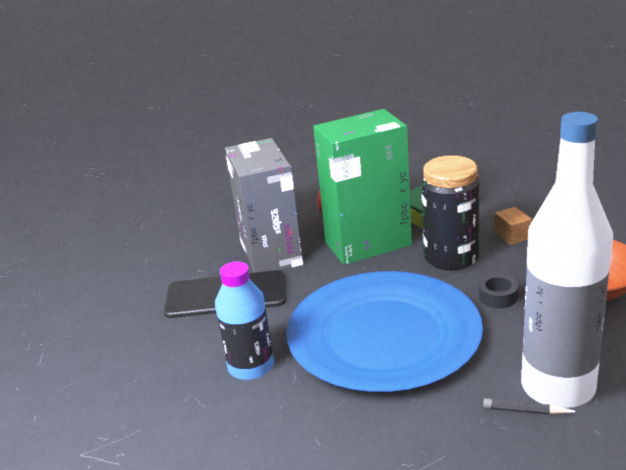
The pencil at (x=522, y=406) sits 0.797 m from the camera.
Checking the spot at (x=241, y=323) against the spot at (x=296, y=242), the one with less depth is the spot at (x=241, y=323).
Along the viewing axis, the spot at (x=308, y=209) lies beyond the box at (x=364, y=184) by 0.196 m.
